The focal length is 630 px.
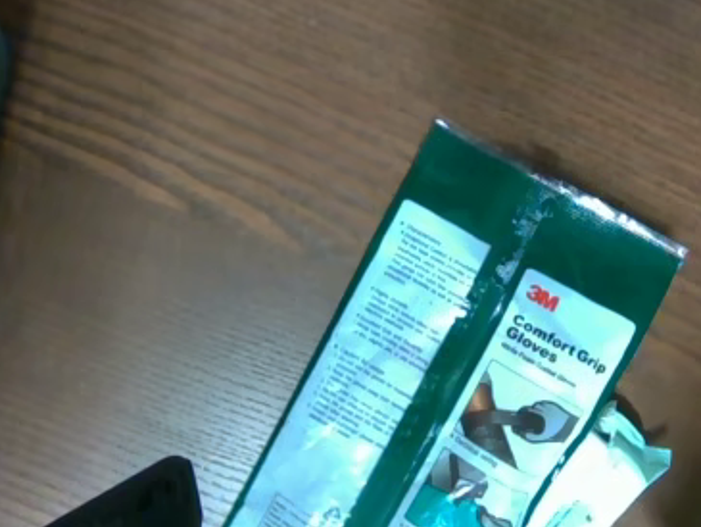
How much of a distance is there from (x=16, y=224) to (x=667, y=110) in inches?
13.14

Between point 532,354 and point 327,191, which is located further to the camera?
point 327,191

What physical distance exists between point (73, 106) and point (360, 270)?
0.161m

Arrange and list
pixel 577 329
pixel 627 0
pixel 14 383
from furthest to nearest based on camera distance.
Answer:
1. pixel 14 383
2. pixel 627 0
3. pixel 577 329

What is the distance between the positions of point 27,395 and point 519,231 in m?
0.258

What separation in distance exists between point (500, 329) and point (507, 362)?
0.016m

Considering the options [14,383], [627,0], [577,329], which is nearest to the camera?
[577,329]

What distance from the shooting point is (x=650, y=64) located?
0.304 m

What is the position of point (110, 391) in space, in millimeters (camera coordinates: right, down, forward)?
(-118, 64, 335)

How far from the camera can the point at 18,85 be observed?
13.19 inches

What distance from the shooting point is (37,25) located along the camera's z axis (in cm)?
33.3

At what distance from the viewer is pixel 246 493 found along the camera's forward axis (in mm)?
324

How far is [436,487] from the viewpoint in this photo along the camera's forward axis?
0.290m

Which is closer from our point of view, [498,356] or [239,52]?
[498,356]

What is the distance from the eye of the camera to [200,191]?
0.328m

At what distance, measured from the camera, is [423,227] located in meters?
0.305

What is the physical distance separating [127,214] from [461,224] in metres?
0.166

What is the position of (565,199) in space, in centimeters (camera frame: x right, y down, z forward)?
(10.4, -3.1, 28.9)

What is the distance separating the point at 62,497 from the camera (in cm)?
33.9

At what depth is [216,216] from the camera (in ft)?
1.074

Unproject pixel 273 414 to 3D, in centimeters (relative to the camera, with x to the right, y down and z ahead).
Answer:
(-3.8, 7.7, 32.7)

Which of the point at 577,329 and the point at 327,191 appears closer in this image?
the point at 577,329

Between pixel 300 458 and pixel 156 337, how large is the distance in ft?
0.310
